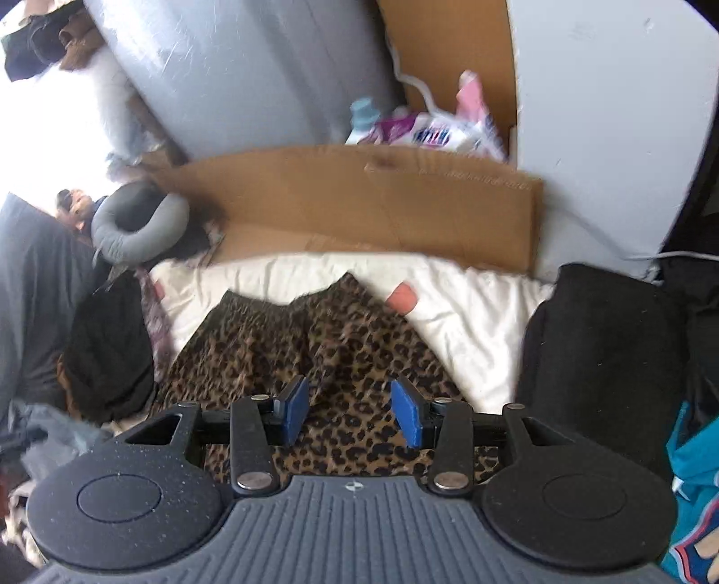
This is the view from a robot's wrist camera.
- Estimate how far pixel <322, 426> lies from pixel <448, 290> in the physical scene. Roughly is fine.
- About 27 centimetres.
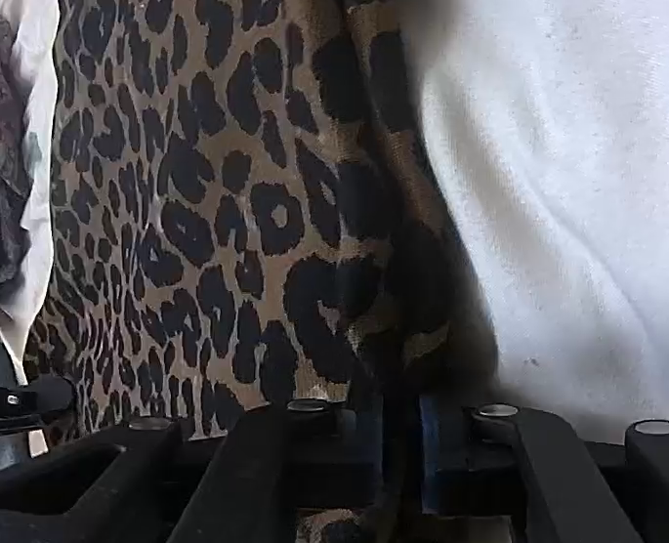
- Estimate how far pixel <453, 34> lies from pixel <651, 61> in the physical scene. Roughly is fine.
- About 5 centimetres.
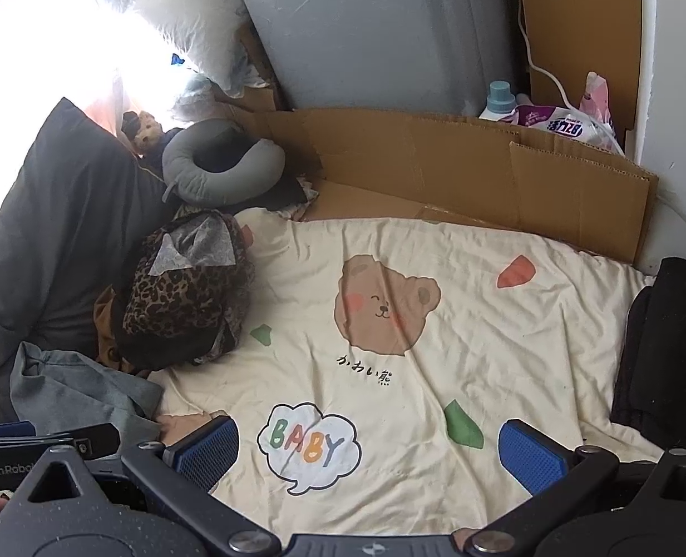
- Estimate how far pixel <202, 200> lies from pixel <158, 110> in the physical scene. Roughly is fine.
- About 25 centimetres.
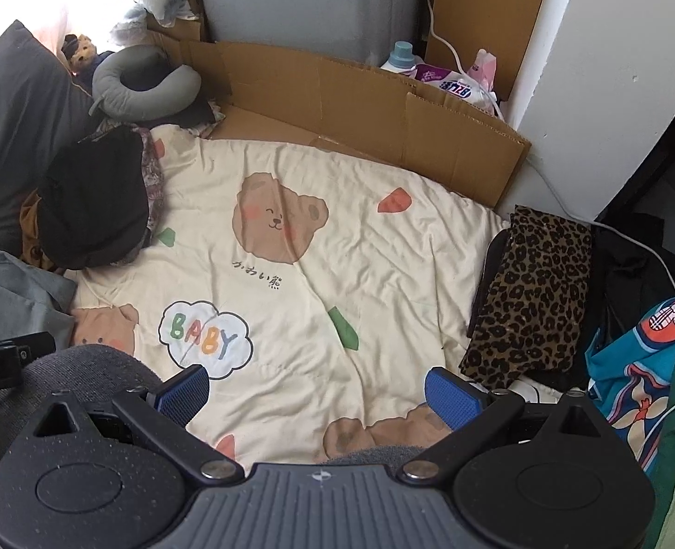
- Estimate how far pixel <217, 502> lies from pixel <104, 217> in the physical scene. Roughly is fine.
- About 67 centimetres.
